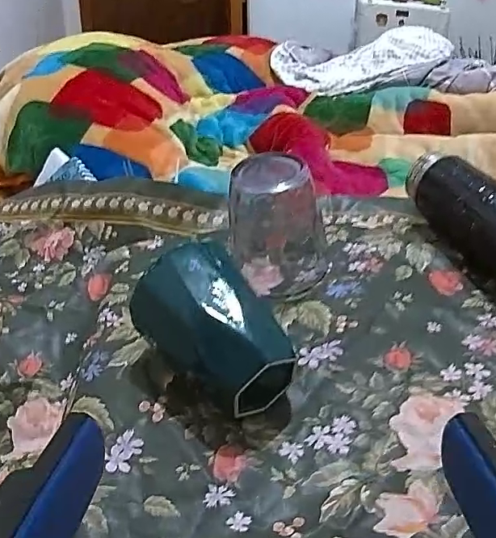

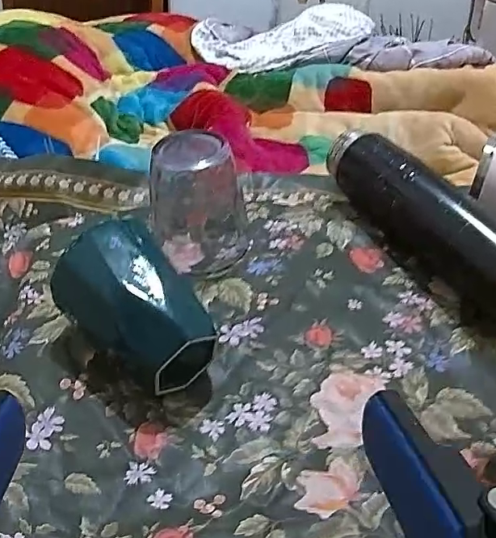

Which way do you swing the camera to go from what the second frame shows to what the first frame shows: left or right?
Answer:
Left
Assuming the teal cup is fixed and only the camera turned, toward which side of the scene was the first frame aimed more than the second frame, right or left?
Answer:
Left
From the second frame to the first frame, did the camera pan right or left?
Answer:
Left
